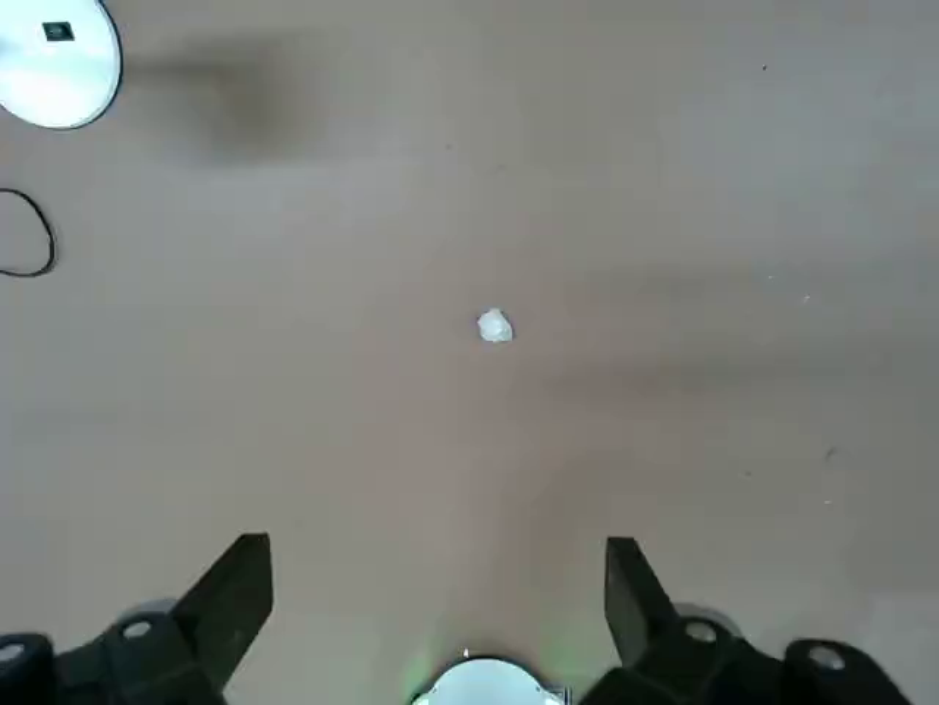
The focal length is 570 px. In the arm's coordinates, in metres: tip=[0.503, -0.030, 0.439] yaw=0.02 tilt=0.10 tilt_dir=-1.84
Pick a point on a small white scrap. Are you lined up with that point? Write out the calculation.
Small white scrap: at (493, 323)
Spot straight below the gripper: (483, 314)
Error right in the picture: about 0.011 m
Error up in the picture: about -0.009 m
Picture right, in the arm's axes = (cos(yaw), sin(yaw)) = (cos(0.02), sin(0.02)) = (1.000, 0.020)
Picture up, in the arm's axes = (-sin(yaw), cos(yaw)) = (-0.020, 1.000)
Move = error right * picture right + error up * picture up = 0.011 * (1.000, 0.020) + (-0.009) * (-0.020, 1.000) = (0.011, -0.009) m
New position = tip + move = (0.503, -0.030) + (0.011, -0.009) = (0.514, -0.039) m
Distance to move = sqrt(0.011^2 + (-0.009)^2) = 0.014 m
Lined up (within 0.02 m)? 0.014 < 0.02, so yes
